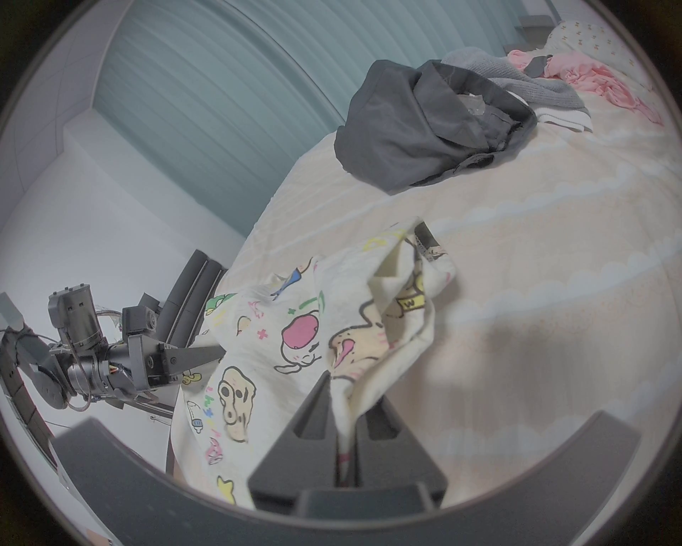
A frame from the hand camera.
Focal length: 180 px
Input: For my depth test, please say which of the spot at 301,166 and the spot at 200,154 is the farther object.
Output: spot at 200,154
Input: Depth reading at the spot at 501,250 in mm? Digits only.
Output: 102
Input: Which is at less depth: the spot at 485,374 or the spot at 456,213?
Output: spot at 485,374
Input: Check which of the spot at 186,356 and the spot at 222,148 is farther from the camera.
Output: spot at 222,148
